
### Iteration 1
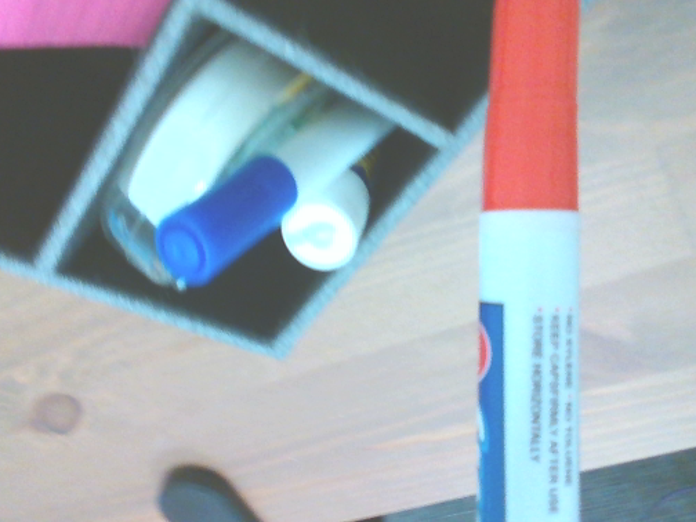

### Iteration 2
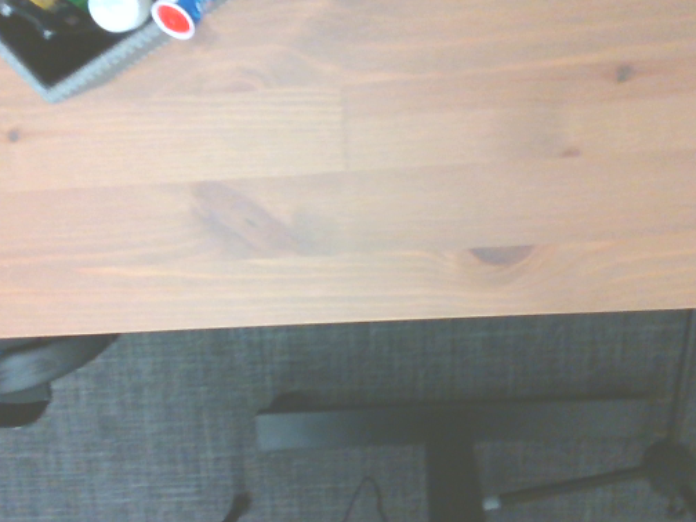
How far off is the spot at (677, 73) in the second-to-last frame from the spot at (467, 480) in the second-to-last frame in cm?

19.2

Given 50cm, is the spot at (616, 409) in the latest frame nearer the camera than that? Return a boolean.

False

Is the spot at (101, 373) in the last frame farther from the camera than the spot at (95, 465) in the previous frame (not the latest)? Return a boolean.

True

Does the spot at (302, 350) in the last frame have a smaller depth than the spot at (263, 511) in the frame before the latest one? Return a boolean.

False

